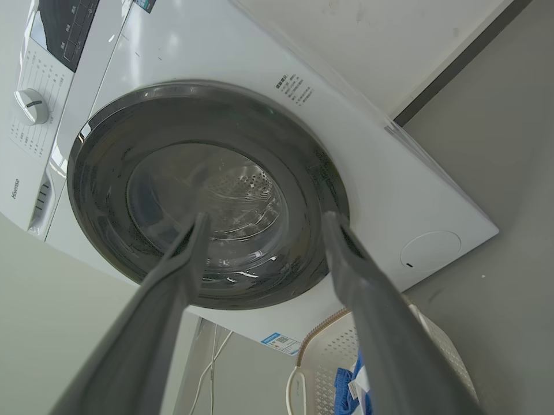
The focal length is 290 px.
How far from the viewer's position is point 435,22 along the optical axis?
2.752 ft

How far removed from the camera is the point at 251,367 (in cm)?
102.9

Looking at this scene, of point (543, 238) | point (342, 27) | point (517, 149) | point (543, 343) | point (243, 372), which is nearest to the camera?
point (543, 343)

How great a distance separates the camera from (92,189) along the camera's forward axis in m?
0.462

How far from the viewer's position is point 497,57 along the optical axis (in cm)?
81.1

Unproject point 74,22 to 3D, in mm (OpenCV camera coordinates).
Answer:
(-269, -247, 351)

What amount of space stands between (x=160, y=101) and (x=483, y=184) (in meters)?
0.690

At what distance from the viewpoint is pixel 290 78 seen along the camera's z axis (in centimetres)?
37.9

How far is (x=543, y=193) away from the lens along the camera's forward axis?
539 millimetres

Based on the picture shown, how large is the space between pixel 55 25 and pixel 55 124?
14.9 centimetres

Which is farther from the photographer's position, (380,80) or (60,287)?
(60,287)

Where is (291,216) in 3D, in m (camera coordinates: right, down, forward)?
(0.024, 0.014, 0.496)

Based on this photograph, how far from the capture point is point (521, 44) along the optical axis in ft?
2.482

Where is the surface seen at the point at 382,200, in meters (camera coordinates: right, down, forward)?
(0.179, -0.013, 0.496)

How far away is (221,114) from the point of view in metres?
0.369

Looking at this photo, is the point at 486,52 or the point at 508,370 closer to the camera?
the point at 508,370

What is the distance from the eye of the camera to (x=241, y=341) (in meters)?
1.183

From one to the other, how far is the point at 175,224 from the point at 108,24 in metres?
0.358

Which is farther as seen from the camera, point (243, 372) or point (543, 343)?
point (243, 372)

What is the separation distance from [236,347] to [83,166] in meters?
1.012

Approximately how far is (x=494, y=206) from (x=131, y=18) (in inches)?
28.77

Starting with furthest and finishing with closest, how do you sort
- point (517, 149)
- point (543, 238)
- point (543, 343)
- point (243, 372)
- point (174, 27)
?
point (243, 372)
point (517, 149)
point (543, 238)
point (543, 343)
point (174, 27)

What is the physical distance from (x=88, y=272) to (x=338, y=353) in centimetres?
118.9
